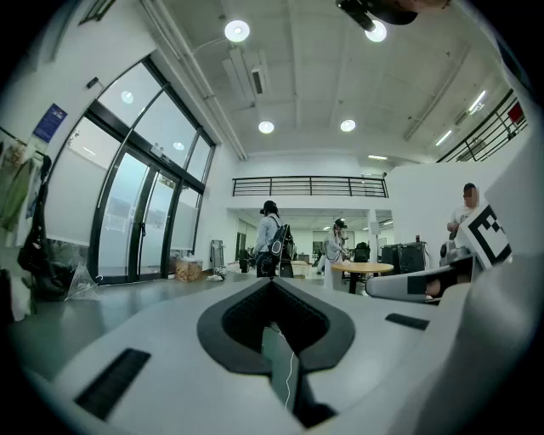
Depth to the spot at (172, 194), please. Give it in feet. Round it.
9 feet
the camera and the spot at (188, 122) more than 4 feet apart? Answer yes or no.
yes
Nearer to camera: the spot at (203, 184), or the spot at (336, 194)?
the spot at (203, 184)
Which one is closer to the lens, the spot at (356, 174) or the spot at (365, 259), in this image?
the spot at (365, 259)
